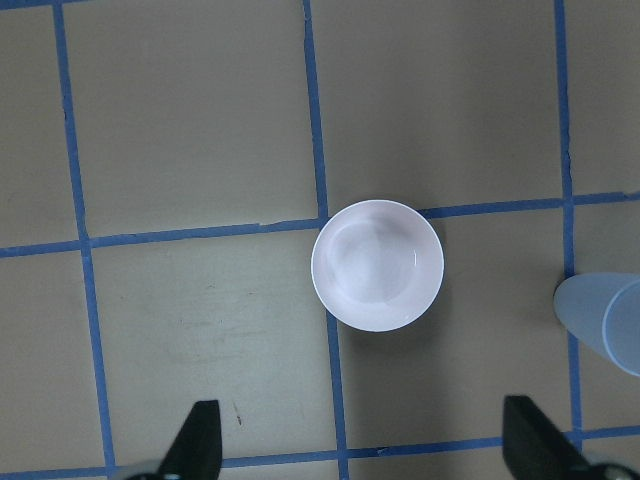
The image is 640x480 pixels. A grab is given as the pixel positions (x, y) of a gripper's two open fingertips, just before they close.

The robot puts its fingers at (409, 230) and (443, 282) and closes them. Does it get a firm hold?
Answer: No

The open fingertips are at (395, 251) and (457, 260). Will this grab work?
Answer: Yes

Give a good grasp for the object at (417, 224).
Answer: [[378, 252], [459, 247]]

